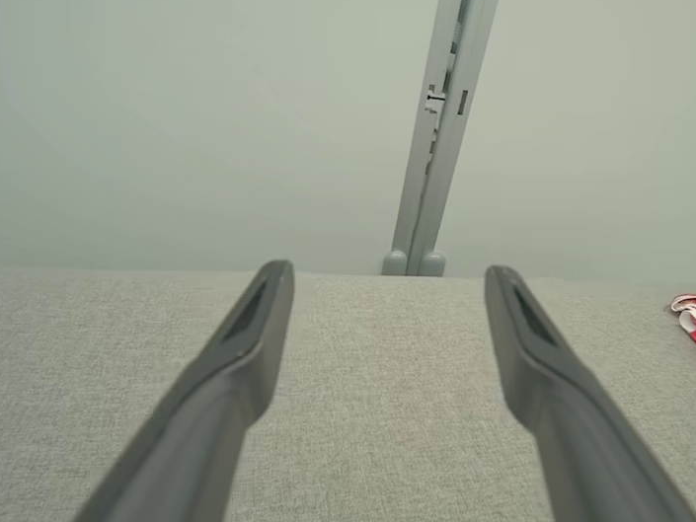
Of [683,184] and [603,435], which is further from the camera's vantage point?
[683,184]

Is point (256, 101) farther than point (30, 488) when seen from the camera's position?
Yes

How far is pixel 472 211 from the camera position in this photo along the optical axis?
2.381 ft

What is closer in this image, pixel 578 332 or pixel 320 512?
pixel 320 512

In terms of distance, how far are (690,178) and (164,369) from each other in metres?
0.85

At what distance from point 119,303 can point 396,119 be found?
430 mm

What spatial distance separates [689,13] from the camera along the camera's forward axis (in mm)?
624

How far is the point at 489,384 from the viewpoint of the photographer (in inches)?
12.06

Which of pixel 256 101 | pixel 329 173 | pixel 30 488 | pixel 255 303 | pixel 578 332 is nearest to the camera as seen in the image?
pixel 255 303

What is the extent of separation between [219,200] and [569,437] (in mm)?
630

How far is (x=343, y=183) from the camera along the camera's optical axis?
26.40 inches

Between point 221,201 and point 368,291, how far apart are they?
32.7 cm

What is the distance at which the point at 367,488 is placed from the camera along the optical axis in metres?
0.23

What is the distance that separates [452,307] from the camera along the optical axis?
15.58 inches

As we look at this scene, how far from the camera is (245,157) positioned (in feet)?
2.07

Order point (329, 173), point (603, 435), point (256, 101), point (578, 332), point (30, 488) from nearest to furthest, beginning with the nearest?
point (603, 435)
point (30, 488)
point (578, 332)
point (256, 101)
point (329, 173)

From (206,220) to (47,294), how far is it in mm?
329

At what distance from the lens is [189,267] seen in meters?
0.69

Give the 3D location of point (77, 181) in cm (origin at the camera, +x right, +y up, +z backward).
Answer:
(-33.7, 10.0, -61.2)

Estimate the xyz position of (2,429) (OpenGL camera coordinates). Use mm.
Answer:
(-168, -83, -239)

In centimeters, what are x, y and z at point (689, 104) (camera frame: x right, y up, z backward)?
(52.3, 24.1, -69.1)

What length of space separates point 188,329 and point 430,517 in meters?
0.19

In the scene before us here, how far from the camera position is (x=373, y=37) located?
1.912 ft
